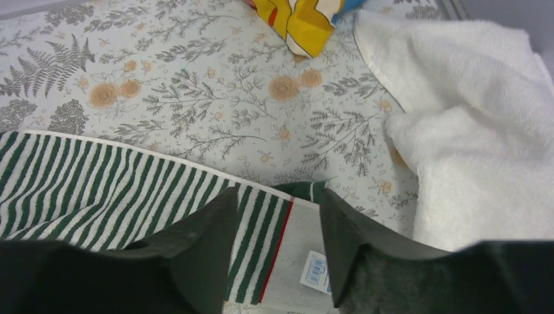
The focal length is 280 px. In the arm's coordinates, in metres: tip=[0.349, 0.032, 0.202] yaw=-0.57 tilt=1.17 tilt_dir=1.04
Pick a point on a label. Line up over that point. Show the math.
Label: at (314, 278)
Where the gripper would land: (292, 220)
Gap right in the picture ≈ 0.024 m
Gap up in the picture ≈ -0.061 m
Picture right, in the arm's axes = (cos(yaw), sin(yaw)) = (cos(-0.57), sin(-0.57)) = (0.842, -0.540)
Picture up, in the arm's axes = (-sin(yaw), cos(yaw)) = (0.540, 0.842)
Move = gap right * picture right + gap up * picture up = 0.024 * (0.842, -0.540) + (-0.061) * (0.540, 0.842) = (-0.013, -0.064) m
Goal = tip + move = (0.349, 0.032) + (-0.013, -0.064) = (0.336, -0.032) m
Length of the move = sqrt((-0.013)^2 + (-0.064)^2) = 0.065 m
Already lined up (within 0.02 m)? 0.065 >= 0.02, so no
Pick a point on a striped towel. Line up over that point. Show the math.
Striped towel: at (95, 192)
Where the gripper would land: (292, 220)
Gap right in the picture ≈ -0.259 m
Gap up in the picture ≈ 0.037 m
Picture right, in the arm's axes = (cos(yaw), sin(yaw)) = (cos(-0.57), sin(-0.57)) = (0.842, -0.540)
Picture up, in the arm's axes = (-sin(yaw), cos(yaw)) = (0.540, 0.842)
Move = gap right * picture right + gap up * picture up = -0.259 * (0.842, -0.540) + 0.037 * (0.540, 0.842) = (-0.198, 0.171) m
Goal = tip + move = (0.349, 0.032) + (-0.198, 0.171) = (0.151, 0.203) m
Length of the move = sqrt((-0.198)^2 + 0.171^2) = 0.262 m
Already lined up (within 0.02 m)? 0.262 >= 0.02, so no
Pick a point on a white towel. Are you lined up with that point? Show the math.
White towel: at (458, 70)
Where the gripper would land: (292, 220)
Gap right in the picture ≈ 0.178 m
Gap up in the picture ≈ 0.150 m
Picture right, in the arm's axes = (cos(yaw), sin(yaw)) = (cos(-0.57), sin(-0.57)) = (0.842, -0.540)
Picture up, in the arm's axes = (-sin(yaw), cos(yaw)) = (0.540, 0.842)
Move = gap right * picture right + gap up * picture up = 0.178 * (0.842, -0.540) + 0.150 * (0.540, 0.842) = (0.231, 0.030) m
Goal = tip + move = (0.349, 0.032) + (0.231, 0.030) = (0.580, 0.062) m
Length of the move = sqrt(0.231^2 + 0.030^2) = 0.233 m
Lined up (within 0.02 m)? 0.233 >= 0.02, so no
